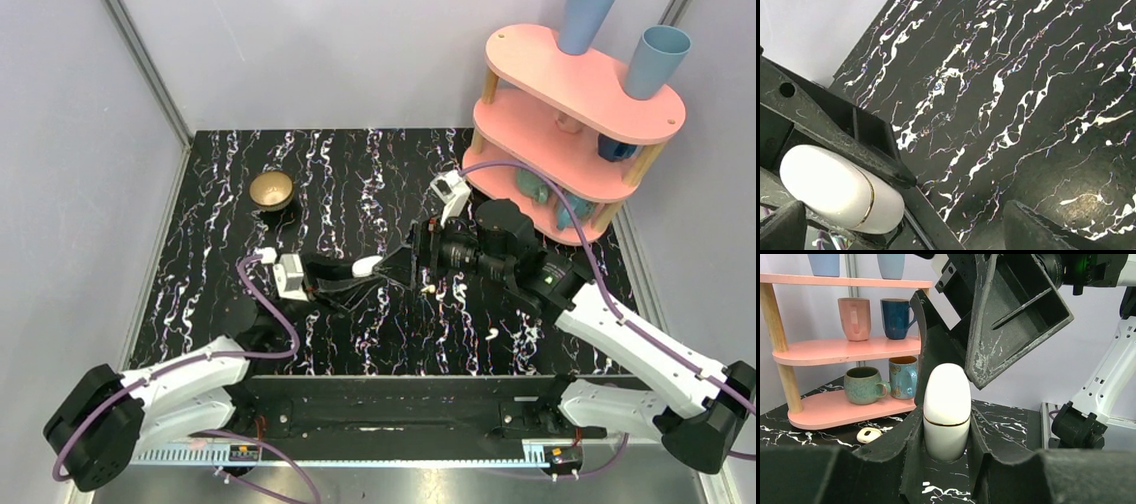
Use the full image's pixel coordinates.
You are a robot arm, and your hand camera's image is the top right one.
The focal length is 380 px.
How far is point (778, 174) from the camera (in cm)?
21.3
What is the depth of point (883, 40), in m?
0.67
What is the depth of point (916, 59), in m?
0.60
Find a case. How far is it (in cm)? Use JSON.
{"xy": [839, 191], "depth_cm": 14.0}
